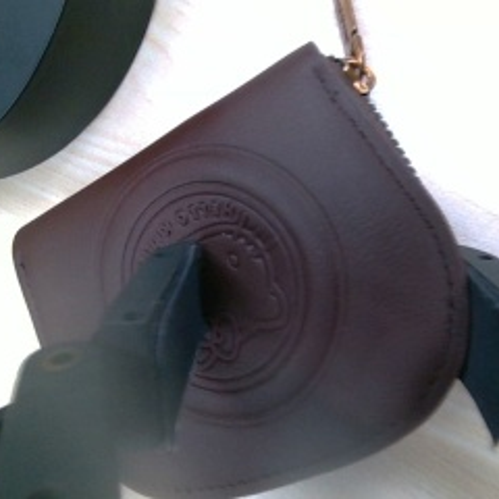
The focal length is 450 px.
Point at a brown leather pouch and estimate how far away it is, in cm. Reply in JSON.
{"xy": [277, 181], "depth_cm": 9.9}
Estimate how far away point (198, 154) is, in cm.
10.3
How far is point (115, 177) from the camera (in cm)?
11.2
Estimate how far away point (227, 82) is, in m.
0.128
